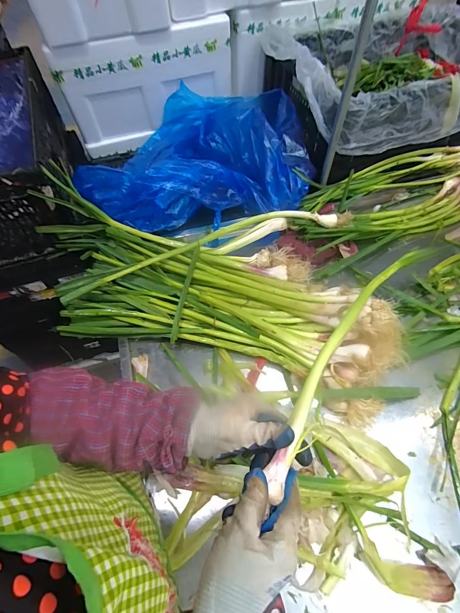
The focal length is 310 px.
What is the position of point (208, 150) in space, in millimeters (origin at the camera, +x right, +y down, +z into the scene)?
(-53, -384, 765)

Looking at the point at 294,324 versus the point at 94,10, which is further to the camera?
the point at 94,10

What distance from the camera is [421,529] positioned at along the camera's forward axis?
0.46 metres

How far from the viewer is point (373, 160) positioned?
0.80 meters

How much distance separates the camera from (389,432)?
0.54 meters

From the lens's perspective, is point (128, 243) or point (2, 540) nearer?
point (2, 540)

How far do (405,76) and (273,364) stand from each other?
2.673 feet

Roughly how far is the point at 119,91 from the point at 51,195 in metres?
0.41

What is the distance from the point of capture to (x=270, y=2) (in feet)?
2.61

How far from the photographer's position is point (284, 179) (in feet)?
2.29

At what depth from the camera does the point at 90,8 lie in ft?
2.25

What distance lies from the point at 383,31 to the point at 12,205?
111.9 centimetres

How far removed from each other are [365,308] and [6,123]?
33.36 inches

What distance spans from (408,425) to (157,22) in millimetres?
1024

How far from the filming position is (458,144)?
2.818 ft

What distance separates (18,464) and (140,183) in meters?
0.56

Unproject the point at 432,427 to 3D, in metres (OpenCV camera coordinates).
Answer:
(0.350, 0.210, 0.535)

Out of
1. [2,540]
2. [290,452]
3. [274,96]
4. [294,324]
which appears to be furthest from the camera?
[274,96]

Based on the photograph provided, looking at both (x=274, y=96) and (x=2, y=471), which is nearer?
(x=2, y=471)

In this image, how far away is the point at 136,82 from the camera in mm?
825

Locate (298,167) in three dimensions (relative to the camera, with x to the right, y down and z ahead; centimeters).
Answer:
(16.4, -33.4, 74.3)

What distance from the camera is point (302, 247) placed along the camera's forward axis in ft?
2.26

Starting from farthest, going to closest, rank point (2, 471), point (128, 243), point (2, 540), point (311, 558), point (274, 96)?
point (274, 96), point (128, 243), point (311, 558), point (2, 471), point (2, 540)
